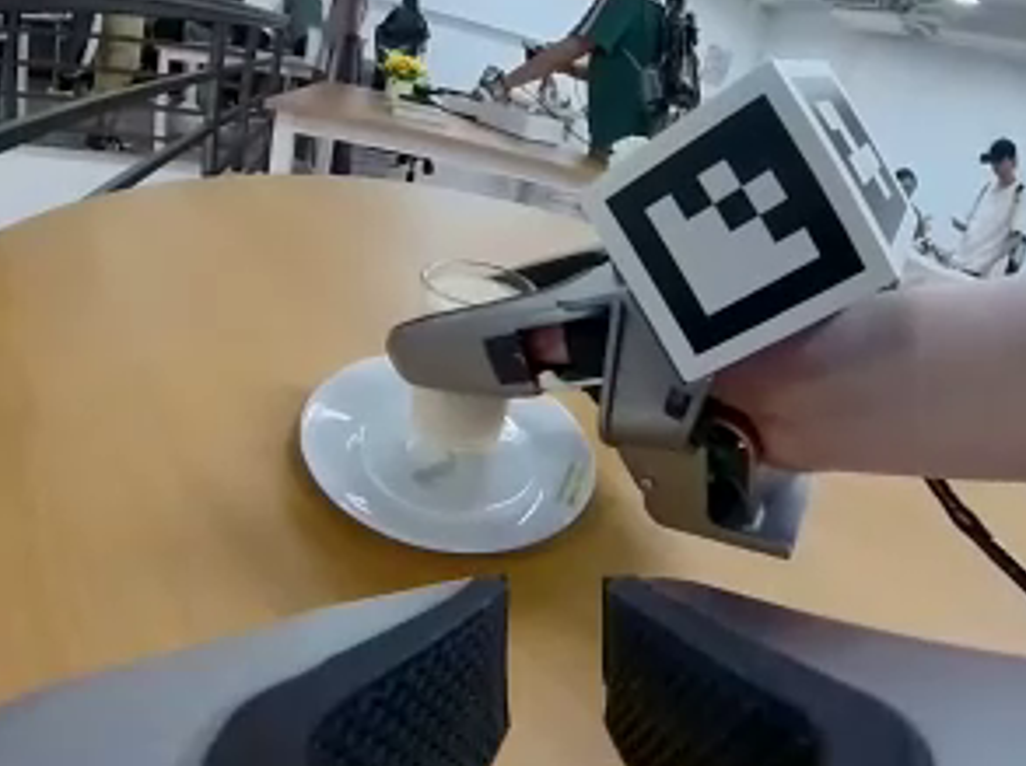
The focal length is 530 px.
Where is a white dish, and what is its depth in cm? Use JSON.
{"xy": [502, 498], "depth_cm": 24.6}
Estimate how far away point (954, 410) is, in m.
0.14
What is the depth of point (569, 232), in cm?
80.0
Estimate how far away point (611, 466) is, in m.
0.30
